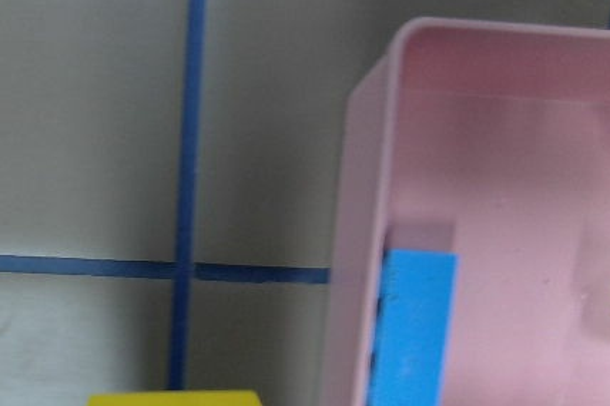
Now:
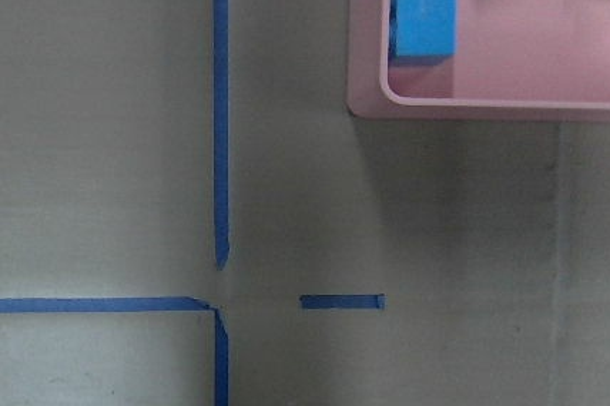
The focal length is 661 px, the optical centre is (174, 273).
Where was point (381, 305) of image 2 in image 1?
out of view
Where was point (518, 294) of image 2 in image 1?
out of view
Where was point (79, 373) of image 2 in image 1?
out of view
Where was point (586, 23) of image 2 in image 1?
[587, 365]
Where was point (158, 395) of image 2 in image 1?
out of view
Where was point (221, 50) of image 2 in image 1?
[177, 371]
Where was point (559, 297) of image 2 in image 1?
out of view
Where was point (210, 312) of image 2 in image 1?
out of view
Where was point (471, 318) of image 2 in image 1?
out of view
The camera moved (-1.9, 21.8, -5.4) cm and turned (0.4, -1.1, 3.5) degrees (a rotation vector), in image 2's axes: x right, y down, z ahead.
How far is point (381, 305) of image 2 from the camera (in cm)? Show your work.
Same point in image 1: out of view, so can't triangulate
Estimated depth ~ 47.3 cm
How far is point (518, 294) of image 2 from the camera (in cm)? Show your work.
Same point in image 1: out of view, so can't triangulate
Estimated depth ~ 47.3 cm
